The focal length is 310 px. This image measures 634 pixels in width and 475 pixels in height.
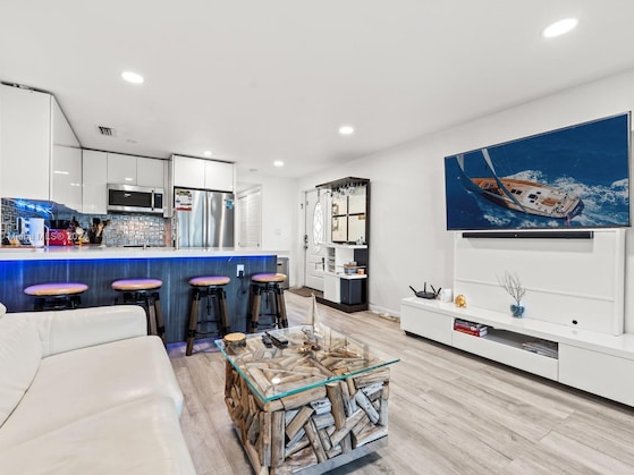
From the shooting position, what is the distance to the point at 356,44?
209cm

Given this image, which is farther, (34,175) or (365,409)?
(34,175)

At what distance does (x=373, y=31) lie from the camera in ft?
6.41

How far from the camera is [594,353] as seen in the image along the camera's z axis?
88.5 inches

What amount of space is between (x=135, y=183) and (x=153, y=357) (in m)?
4.08

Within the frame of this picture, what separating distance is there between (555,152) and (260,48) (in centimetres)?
253

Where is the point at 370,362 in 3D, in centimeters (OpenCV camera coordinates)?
(29, 68, 168)

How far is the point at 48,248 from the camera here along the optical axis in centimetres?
279

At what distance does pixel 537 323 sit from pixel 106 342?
11.0 feet

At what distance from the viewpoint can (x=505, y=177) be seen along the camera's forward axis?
9.78 ft

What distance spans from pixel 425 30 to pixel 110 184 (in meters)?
4.69

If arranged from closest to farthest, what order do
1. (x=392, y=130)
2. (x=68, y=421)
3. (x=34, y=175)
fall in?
(x=68, y=421) → (x=34, y=175) → (x=392, y=130)

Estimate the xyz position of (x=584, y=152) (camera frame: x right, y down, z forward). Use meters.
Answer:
(2.10, -0.67, 2.48)

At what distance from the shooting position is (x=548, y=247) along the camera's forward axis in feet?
9.20

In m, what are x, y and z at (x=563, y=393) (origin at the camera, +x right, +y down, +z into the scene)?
(1.84, 1.17, 2.36)

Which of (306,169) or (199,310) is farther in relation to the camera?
(306,169)

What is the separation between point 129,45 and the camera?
6.81 ft

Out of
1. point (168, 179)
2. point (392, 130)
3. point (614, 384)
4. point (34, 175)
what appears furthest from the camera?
point (168, 179)

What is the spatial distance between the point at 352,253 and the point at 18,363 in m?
4.20

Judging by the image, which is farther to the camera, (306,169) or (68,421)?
(306,169)

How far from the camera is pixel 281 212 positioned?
21.8 feet

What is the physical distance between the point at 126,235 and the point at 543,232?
562 centimetres

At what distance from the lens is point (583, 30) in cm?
198
